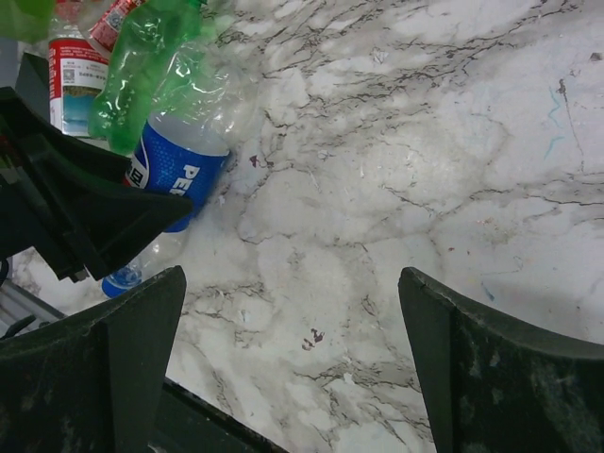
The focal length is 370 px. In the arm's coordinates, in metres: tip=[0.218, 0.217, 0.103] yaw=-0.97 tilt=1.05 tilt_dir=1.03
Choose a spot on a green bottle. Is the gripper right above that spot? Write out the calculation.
Green bottle: at (162, 24)
Where the gripper would land: (385, 265)
Offset right in the image ~ -0.144 m
Offset up in the image ~ 0.177 m
Image right, in the arm's axes = (cos(yaw), sin(yaw)) = (cos(-0.97), sin(-0.97)) = (0.565, -0.825)
Image up, in the arm's axes = (-sin(yaw), cos(yaw)) = (0.825, 0.565)
Move = offset right * image right + offset up * image up = -0.144 * (0.565, -0.825) + 0.177 * (0.825, 0.565) = (0.065, 0.219) m
Goal = tip + move = (0.218, 0.217) + (0.065, 0.219) = (0.283, 0.436) m
Distance to move = sqrt(0.065**2 + 0.219**2) = 0.228 m
Lined up (within 0.02 m)? 0.228 >= 0.02, so no
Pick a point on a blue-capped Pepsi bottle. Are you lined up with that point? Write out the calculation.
Blue-capped Pepsi bottle: at (204, 110)
Where the gripper would land: (385, 265)
Offset right in the image ~ -0.141 m
Offset up in the image ~ 0.121 m
Image right, in the arm's axes = (cos(yaw), sin(yaw)) = (cos(-0.97), sin(-0.97)) = (0.565, -0.825)
Image up, in the arm's axes = (-sin(yaw), cos(yaw)) = (0.825, 0.565)
Move = offset right * image right + offset up * image up = -0.141 * (0.565, -0.825) + 0.121 * (0.825, 0.565) = (0.020, 0.185) m
Goal = tip + move = (0.218, 0.217) + (0.020, 0.185) = (0.238, 0.402) m
Distance to move = sqrt(0.020**2 + 0.185**2) = 0.186 m
Lined up (within 0.02 m)? 0.186 >= 0.02, so no
